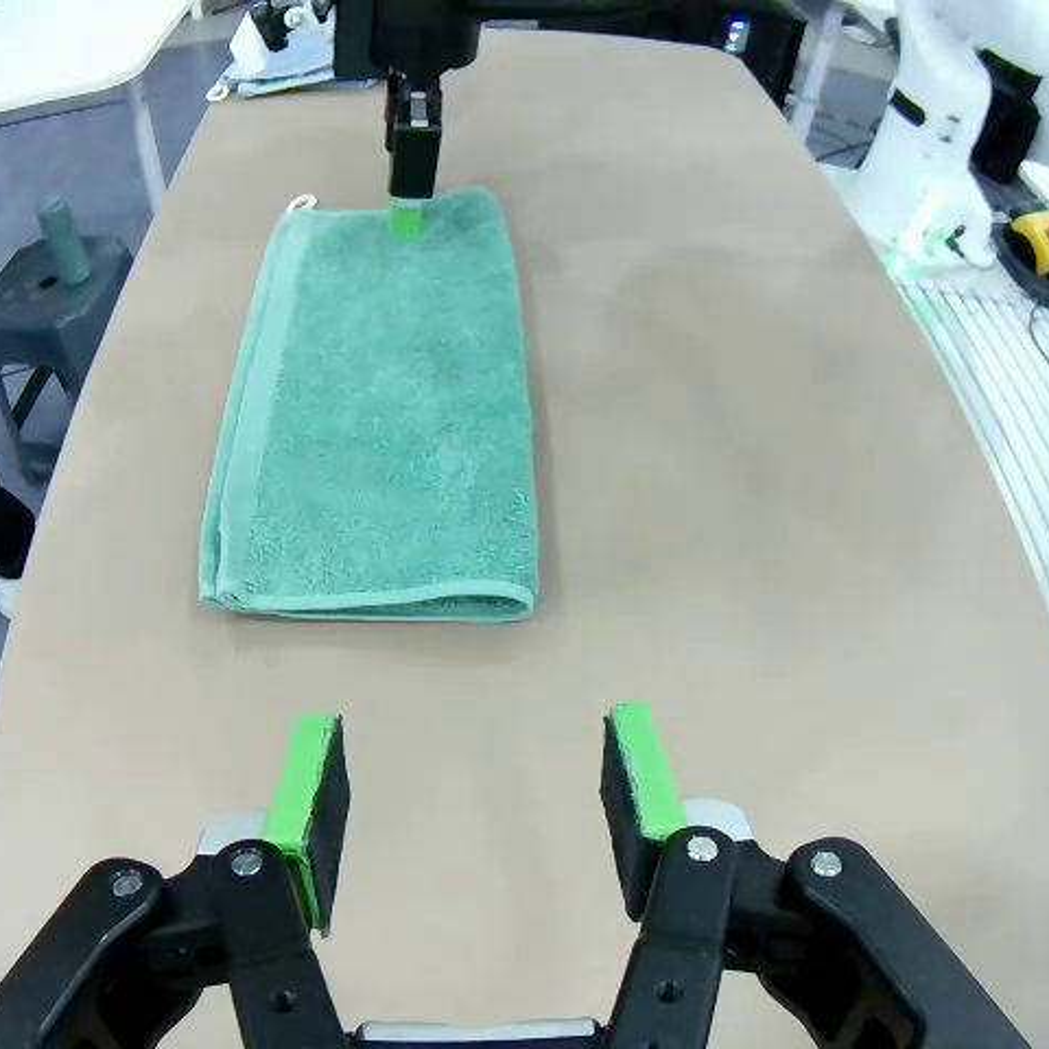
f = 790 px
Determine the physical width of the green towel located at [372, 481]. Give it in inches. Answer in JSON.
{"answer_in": 7.0}
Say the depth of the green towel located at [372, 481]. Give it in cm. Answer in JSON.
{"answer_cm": 41.7}
